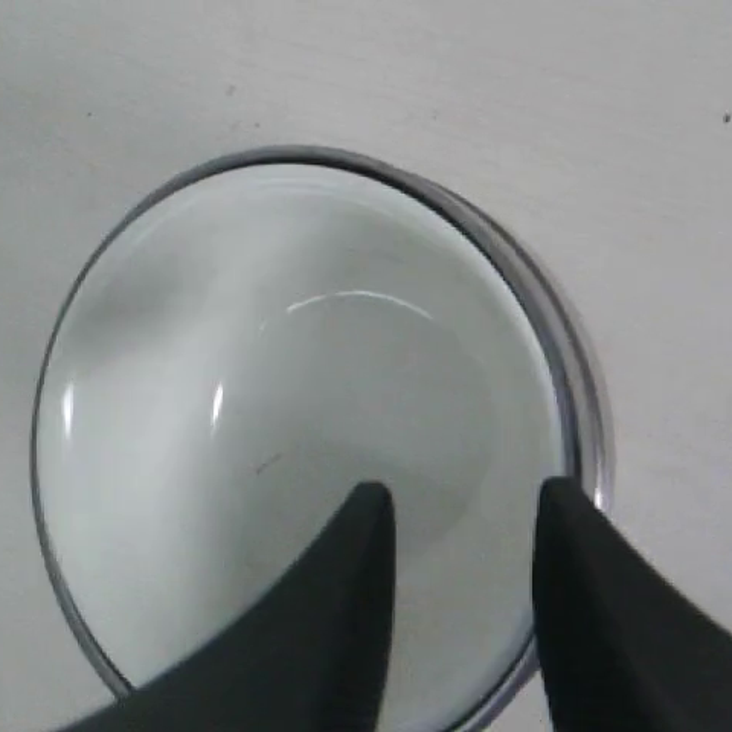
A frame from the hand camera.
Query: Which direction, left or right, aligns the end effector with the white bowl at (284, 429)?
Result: The white bowl at (284, 429)? left.
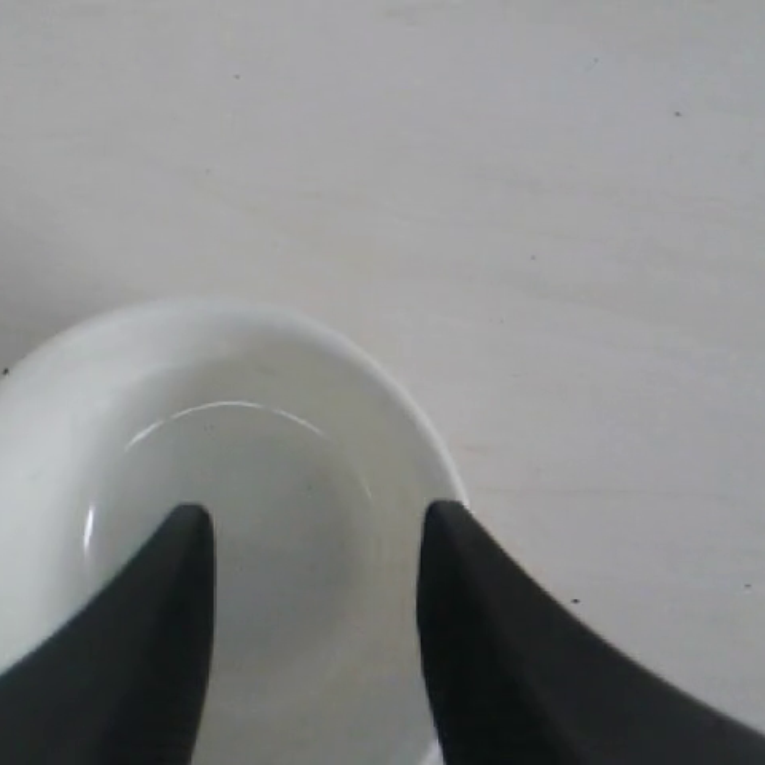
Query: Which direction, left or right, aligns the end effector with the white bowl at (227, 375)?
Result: The white bowl at (227, 375)? left.
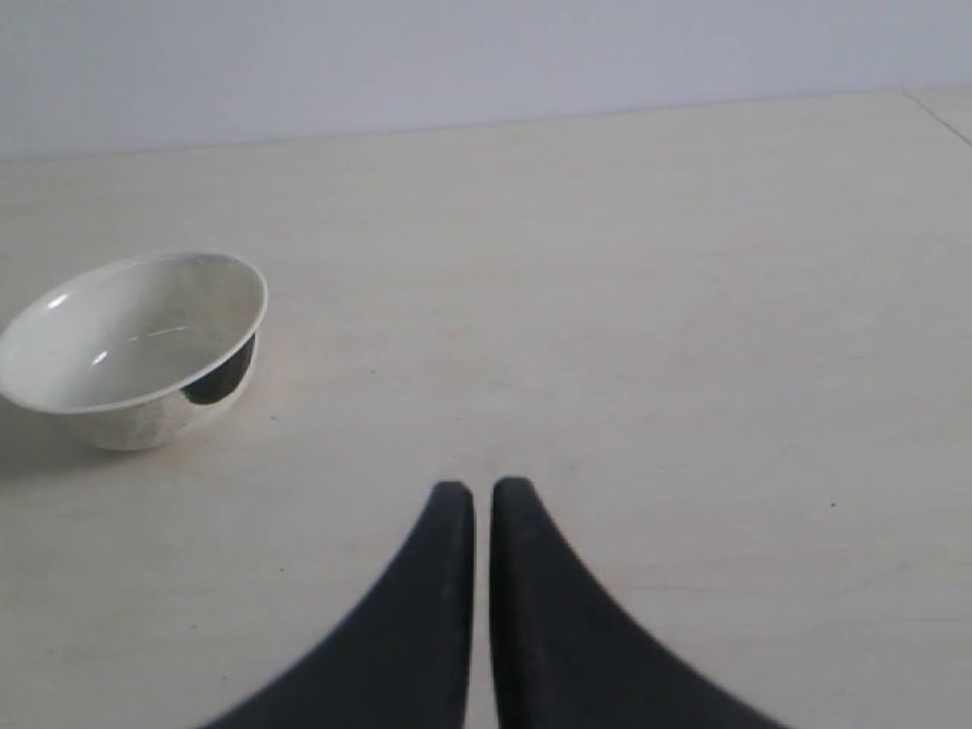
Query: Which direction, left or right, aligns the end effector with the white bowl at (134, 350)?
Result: The white bowl at (134, 350)? left.
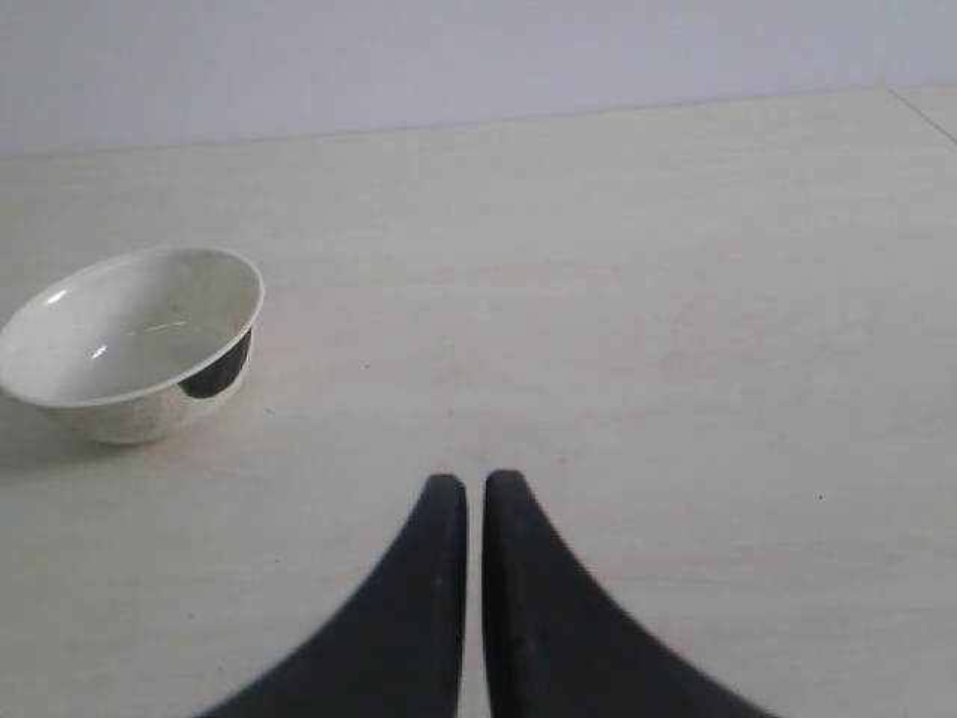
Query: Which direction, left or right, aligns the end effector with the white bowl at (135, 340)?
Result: The white bowl at (135, 340)? left.
